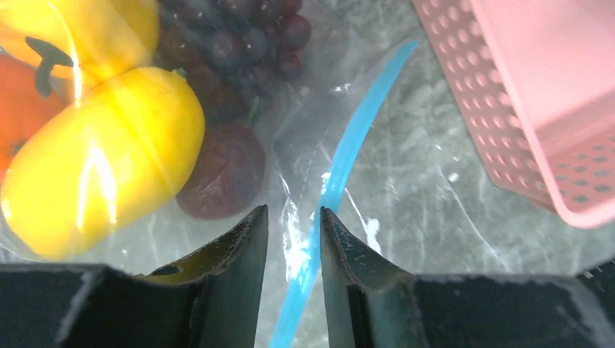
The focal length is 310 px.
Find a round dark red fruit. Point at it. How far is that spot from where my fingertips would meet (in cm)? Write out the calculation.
Where the fingertips would meet: pixel (293, 212), depth ~ 14.9 cm
Round dark red fruit: pixel (295, 25), depth ~ 21.1 cm
Ahead = object depth - fingertip depth = 21.1 - 14.9 = 6.2 cm
Right of the fingertips ~ -0.1 cm
Down from the fingertips ~ -12.0 cm
Distance = sqrt(ahead**2 + right**2 + down**2) = sqrt(6.2**2 + (-0.1)**2 + (-12.0)**2) = 13.5 cm
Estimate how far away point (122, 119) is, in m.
0.136
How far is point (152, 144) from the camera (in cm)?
14.2
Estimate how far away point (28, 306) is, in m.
0.032
